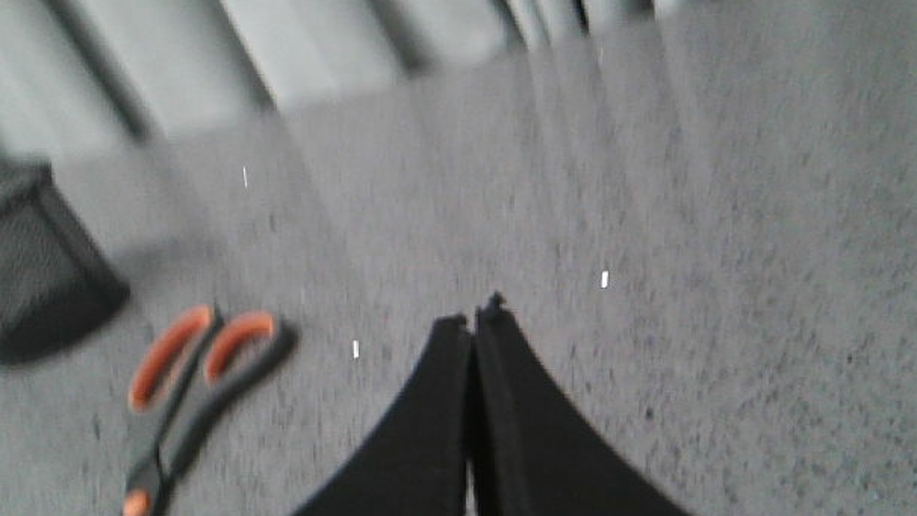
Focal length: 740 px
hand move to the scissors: 13.6 cm left; 15.0 cm down; 20.5 cm forward
